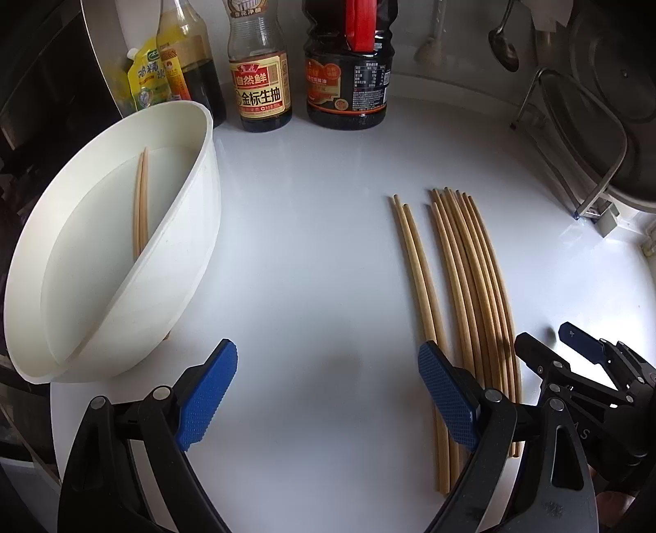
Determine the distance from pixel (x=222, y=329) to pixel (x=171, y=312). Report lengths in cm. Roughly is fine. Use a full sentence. The distance from pixel (x=222, y=329) to pixel (x=171, y=312) is 4 cm.
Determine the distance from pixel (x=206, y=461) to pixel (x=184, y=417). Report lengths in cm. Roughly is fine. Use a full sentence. The distance from pixel (x=206, y=461) to pixel (x=184, y=417) is 10 cm.
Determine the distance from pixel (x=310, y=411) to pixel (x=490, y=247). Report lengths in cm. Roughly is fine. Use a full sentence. The distance from pixel (x=310, y=411) to pixel (x=490, y=247) is 20 cm.
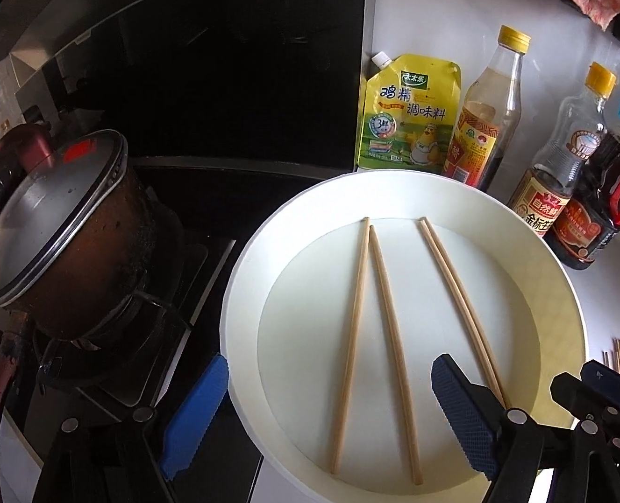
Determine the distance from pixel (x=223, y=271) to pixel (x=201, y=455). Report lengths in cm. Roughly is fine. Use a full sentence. The distance from pixel (x=223, y=271) to pixel (x=201, y=455) is 19 cm.
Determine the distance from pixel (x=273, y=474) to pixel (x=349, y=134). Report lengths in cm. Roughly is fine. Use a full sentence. The distance from pixel (x=273, y=474) to pixel (x=349, y=134) is 36 cm.
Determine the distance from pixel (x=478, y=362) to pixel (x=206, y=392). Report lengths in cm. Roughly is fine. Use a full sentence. The distance from pixel (x=478, y=362) to pixel (x=206, y=392) is 21 cm.
